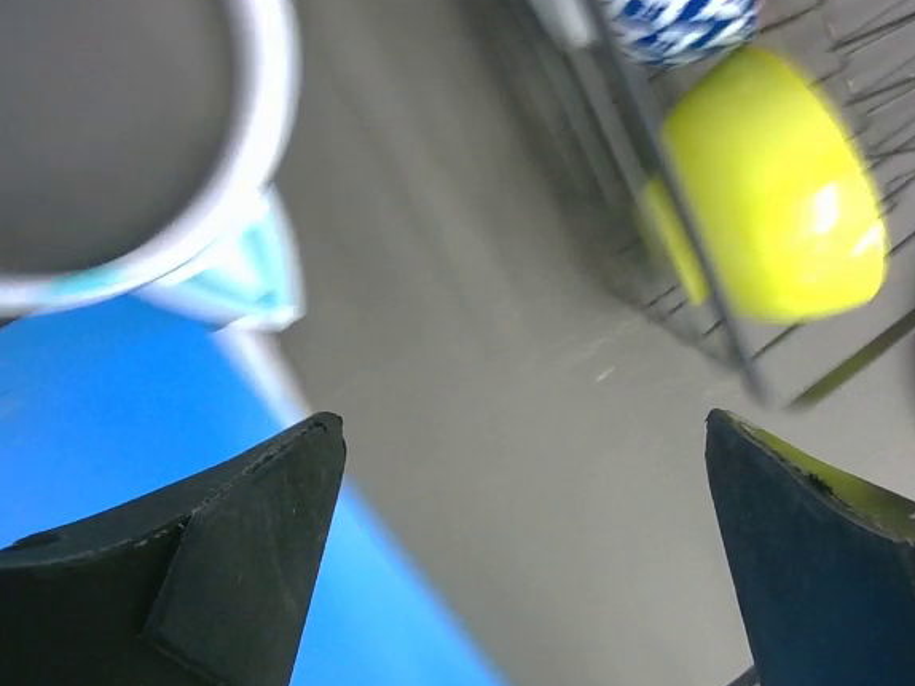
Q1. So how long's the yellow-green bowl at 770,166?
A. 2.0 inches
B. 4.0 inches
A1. B

